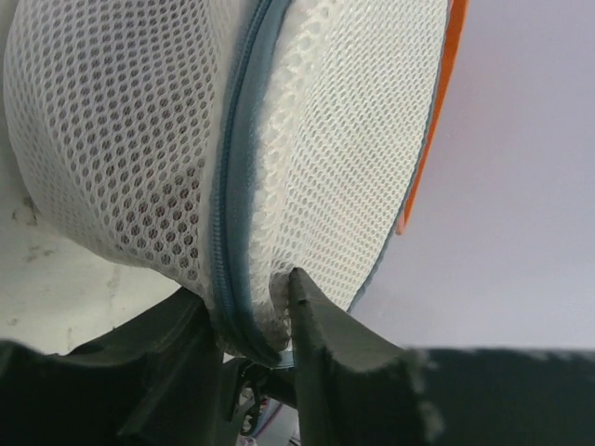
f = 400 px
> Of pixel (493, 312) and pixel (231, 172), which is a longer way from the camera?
pixel (493, 312)
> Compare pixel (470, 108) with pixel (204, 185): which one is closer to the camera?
pixel (204, 185)
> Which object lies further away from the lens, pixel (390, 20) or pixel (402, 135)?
pixel (402, 135)
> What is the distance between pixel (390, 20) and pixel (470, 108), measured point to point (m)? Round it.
0.67
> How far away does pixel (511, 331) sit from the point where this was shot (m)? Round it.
0.72
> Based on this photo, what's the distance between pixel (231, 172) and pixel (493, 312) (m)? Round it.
0.75
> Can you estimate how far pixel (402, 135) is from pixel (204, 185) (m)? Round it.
0.13
